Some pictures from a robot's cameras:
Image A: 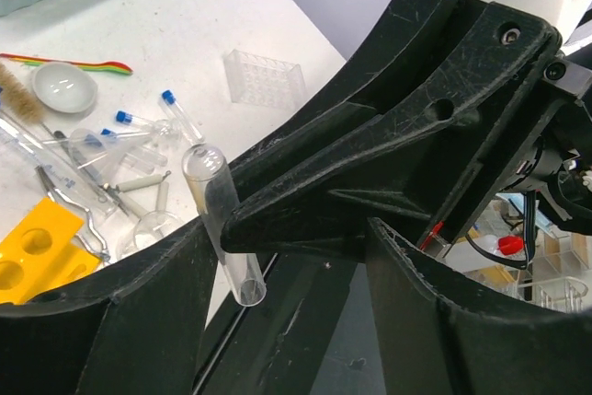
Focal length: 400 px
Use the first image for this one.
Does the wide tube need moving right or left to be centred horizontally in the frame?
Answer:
Right.
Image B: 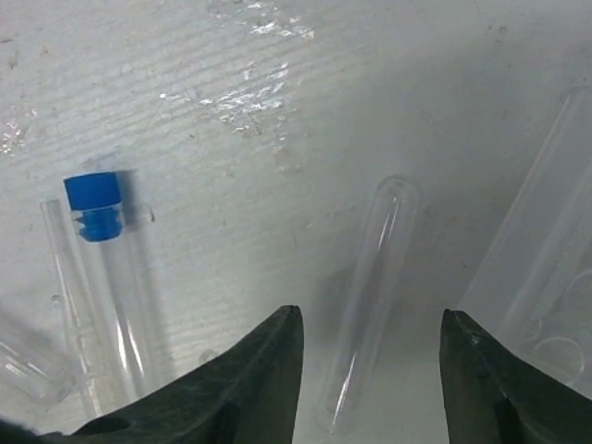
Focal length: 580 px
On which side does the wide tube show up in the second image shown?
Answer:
Right.
